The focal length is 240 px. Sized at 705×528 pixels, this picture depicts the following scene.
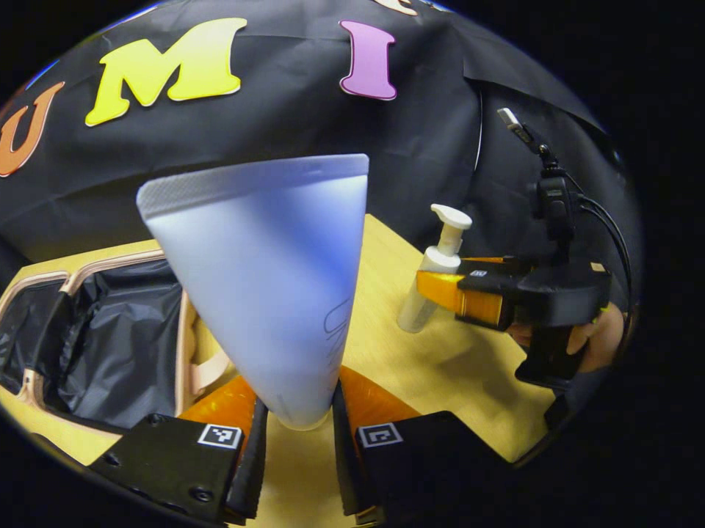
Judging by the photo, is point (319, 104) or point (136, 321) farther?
point (319, 104)

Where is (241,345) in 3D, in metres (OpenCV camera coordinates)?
(-0.031, 0.027, 0.058)

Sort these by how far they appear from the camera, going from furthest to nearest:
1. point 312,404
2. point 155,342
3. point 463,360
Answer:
point 463,360, point 155,342, point 312,404

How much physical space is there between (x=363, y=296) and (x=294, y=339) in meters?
0.287

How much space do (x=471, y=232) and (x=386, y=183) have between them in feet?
1.090

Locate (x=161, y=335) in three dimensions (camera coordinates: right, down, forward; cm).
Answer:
(-22.9, 10.3, 20.1)

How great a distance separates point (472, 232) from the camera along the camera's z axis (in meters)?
0.673

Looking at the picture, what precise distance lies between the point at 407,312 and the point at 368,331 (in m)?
0.057

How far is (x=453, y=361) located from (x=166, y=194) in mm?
341

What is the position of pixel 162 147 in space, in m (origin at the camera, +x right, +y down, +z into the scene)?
(-0.327, -0.250, 0.264)

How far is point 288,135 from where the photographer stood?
15.17 inches

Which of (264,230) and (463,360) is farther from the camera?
(463,360)

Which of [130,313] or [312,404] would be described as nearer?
[312,404]

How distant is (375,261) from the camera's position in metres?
0.426

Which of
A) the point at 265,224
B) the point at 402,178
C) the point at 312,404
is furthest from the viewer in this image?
the point at 402,178

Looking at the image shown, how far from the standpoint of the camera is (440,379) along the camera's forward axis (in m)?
0.247

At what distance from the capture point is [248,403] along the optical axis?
85 mm

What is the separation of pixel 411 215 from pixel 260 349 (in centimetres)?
65.3

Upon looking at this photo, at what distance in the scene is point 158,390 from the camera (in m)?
0.146

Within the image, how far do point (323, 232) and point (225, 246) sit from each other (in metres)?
0.021

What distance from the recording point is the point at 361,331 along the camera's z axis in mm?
289

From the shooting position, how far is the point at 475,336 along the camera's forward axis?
31.5cm

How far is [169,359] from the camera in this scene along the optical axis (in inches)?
7.10
